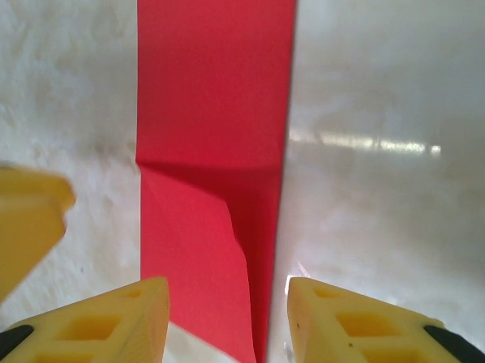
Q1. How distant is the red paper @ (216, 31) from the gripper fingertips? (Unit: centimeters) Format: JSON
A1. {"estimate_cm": 11.8}

